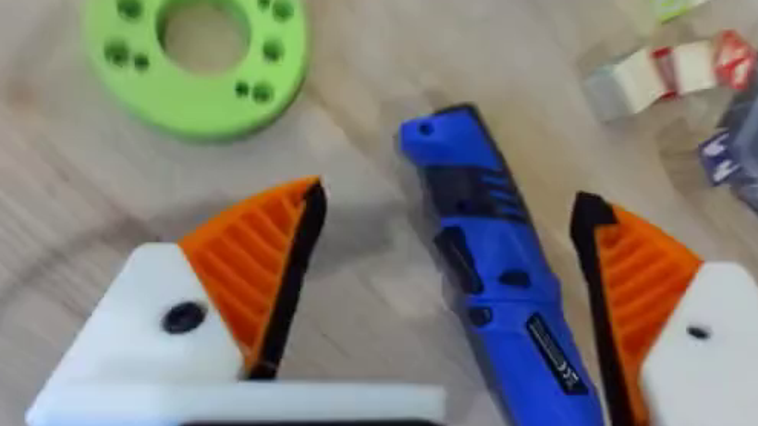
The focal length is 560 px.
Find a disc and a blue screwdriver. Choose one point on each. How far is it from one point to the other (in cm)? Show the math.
Disc: at (196, 31), depth ≈ 25.0 cm
Blue screwdriver: at (493, 281), depth ≈ 25.3 cm
Difference across the image ≈ 17.4 cm
Depth difference = 25.3 - 25.0 = 0.3 cm
Total distance = sqrt(difference across the image^2 + depth difference^2) = sqrt(17.4^2 + 0.3^2) = 17.4 cm
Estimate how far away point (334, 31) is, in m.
0.28
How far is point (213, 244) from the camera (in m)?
0.16
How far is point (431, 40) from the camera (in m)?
0.30
